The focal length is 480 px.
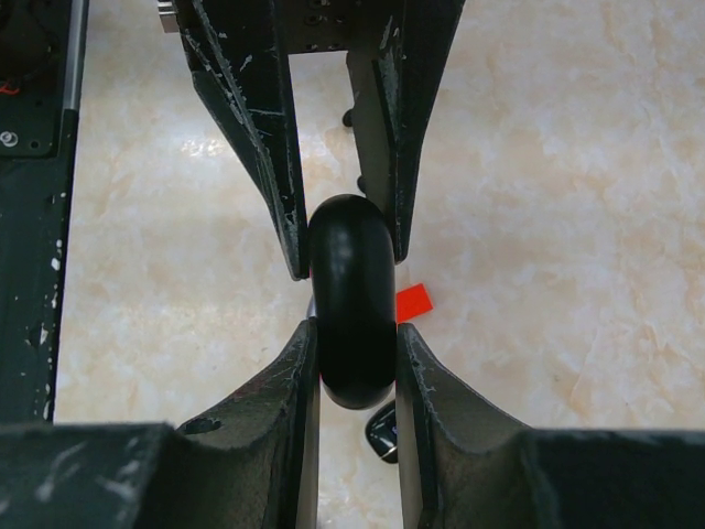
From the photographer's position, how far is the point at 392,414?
0.396 metres

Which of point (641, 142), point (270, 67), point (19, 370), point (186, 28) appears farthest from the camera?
point (641, 142)

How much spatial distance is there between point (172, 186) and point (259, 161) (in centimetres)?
33.8

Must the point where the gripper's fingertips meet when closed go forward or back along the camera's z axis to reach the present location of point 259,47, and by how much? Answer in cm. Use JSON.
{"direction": "back", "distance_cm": 3.9}

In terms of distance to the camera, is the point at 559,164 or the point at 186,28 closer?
the point at 186,28

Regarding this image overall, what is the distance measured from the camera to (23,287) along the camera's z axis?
1.407 ft

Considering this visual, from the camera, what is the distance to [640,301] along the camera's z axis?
16.90 inches

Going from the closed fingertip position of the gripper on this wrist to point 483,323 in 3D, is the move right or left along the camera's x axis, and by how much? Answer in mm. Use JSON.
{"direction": "right", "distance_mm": 115}

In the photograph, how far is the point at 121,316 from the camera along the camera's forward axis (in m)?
0.427

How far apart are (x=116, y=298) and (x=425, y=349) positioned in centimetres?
38.7

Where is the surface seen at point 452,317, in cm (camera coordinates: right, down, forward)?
(9.1, 4.8, 42.7)

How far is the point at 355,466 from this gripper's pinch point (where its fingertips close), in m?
0.300

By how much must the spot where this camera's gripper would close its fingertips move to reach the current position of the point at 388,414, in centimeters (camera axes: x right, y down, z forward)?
(2.7, 10.4, 24.8)

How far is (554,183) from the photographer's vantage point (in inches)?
17.58

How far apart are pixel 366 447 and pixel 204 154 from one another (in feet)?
0.993

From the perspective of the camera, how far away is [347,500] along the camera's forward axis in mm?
404

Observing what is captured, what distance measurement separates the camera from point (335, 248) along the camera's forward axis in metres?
0.129

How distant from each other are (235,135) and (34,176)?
0.381 metres

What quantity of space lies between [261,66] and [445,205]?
0.348 meters

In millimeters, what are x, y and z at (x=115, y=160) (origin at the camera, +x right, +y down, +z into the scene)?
(-218, -96, 449)

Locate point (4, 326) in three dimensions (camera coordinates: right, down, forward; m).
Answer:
(-0.301, 0.054, 0.424)

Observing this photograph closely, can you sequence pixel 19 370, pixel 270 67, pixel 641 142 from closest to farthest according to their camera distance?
pixel 270 67 < pixel 19 370 < pixel 641 142

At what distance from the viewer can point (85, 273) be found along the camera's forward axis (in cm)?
43.3

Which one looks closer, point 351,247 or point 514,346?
point 351,247

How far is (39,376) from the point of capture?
41.8cm

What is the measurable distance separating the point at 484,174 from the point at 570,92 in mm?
125
